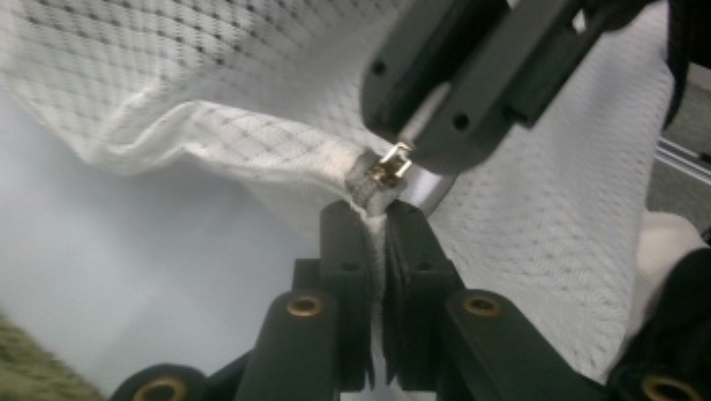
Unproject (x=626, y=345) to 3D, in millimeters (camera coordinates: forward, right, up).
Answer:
(280, 166, -89)

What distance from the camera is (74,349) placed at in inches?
5.43

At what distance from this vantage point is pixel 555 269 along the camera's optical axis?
0.601ft

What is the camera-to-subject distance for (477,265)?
0.18 m

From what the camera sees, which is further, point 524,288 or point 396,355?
point 524,288

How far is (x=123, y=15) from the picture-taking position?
0.14 m

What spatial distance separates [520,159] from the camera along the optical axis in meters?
0.20

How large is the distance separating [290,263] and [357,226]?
0.278ft

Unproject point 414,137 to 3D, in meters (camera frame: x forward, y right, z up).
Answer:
(0.095, 0.012, 0.013)

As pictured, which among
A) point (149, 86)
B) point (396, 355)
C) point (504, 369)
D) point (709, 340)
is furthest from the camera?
point (709, 340)

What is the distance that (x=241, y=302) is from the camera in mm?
158

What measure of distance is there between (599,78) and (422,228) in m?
0.21

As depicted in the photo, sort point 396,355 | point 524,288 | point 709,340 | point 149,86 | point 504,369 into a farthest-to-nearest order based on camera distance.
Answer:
point 709,340 → point 524,288 → point 149,86 → point 396,355 → point 504,369

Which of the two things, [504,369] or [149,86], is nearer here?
[504,369]

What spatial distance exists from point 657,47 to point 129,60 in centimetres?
27.4

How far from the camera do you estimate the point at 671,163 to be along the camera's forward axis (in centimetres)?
116.7

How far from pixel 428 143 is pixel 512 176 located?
0.12 m

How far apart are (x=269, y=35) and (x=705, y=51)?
1494mm

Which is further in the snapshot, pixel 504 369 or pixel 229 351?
pixel 229 351

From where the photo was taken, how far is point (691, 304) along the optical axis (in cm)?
28.2

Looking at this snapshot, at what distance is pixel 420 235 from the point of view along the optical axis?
87mm

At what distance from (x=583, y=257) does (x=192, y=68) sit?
0.551 ft

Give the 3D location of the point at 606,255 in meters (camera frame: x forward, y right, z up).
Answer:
(0.187, 0.102, -0.023)
